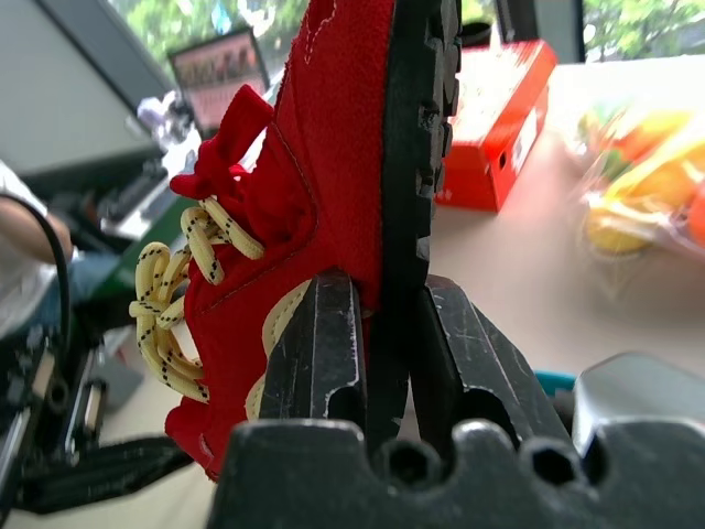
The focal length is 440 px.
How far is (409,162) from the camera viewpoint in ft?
0.254

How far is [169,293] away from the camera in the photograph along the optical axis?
0.152 metres

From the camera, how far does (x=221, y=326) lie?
0.136 meters

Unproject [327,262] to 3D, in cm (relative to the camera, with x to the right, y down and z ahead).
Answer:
(-0.5, 0.0, 10.1)

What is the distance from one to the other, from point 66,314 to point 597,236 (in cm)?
35.1

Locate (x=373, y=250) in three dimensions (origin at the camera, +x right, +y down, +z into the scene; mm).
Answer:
(5, -2, 83)

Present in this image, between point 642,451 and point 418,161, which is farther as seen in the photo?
point 418,161

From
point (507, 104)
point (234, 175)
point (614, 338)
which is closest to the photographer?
point (234, 175)

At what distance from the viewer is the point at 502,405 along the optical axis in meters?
0.061

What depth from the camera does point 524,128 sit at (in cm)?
42.3

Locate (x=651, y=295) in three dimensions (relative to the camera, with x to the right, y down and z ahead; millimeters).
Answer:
(205, 22, 292)

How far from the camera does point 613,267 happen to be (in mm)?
315

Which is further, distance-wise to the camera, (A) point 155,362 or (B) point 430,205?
(A) point 155,362

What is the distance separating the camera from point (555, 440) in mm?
61

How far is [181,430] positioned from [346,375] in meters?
0.126

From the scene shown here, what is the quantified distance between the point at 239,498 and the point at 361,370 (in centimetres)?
2.3

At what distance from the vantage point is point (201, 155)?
139 millimetres

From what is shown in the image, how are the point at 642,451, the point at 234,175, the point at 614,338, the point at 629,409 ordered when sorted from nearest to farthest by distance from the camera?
the point at 642,451
the point at 234,175
the point at 629,409
the point at 614,338

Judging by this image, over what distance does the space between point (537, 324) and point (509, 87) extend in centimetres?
21.7

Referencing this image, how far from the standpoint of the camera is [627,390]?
19.4 centimetres

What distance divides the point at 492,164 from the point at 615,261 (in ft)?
0.409

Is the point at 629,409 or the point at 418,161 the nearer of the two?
the point at 418,161

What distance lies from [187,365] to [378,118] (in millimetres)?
119
